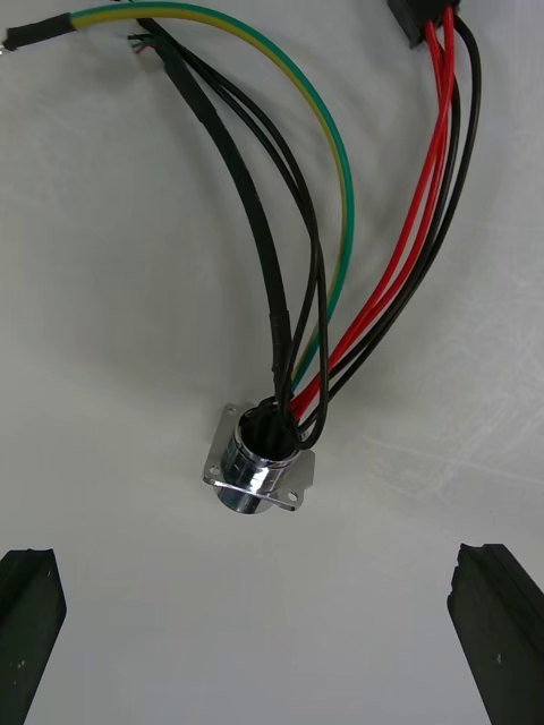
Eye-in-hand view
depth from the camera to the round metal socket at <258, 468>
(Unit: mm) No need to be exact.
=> 138 mm
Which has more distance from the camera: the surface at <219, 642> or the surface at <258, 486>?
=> The surface at <219, 642>
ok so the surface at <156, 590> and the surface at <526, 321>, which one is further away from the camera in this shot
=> The surface at <156, 590>
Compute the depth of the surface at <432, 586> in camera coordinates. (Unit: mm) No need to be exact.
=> 167 mm
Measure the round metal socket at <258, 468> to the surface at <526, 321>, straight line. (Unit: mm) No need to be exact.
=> 94 mm
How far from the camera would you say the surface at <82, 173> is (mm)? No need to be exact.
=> 144 mm
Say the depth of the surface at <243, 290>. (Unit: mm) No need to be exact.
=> 147 mm
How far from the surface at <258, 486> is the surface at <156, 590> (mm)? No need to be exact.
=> 89 mm
